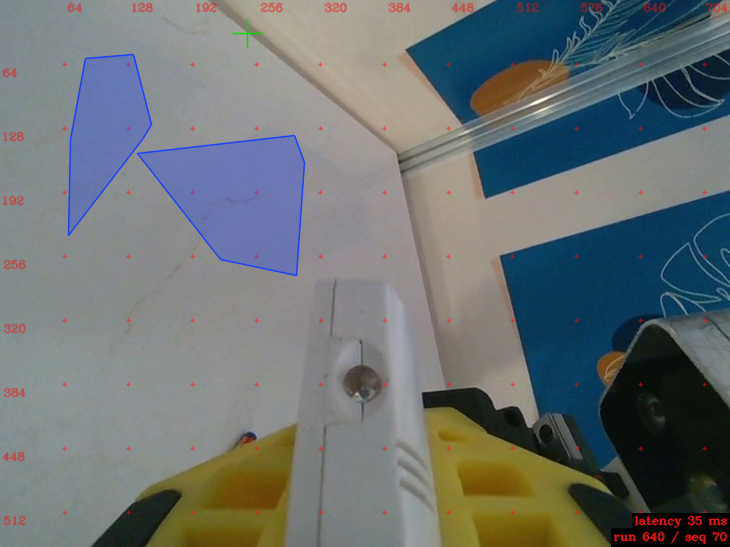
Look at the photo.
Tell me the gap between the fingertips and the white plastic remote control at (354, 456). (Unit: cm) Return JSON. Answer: {"answer_cm": 4.1}
